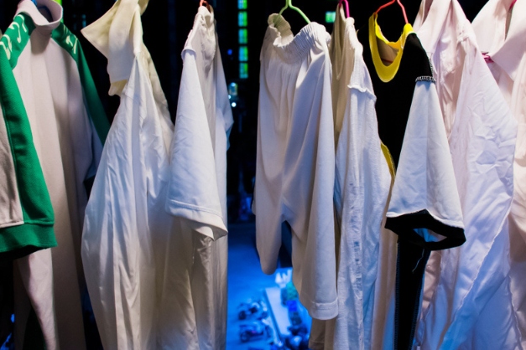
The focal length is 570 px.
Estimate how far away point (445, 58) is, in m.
0.979
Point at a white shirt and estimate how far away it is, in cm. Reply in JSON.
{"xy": [129, 183], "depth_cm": 87.4}
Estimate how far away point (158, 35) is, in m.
1.306
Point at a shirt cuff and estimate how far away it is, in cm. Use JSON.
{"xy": [199, 218], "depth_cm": 83.9}
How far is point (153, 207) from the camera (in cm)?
91.4
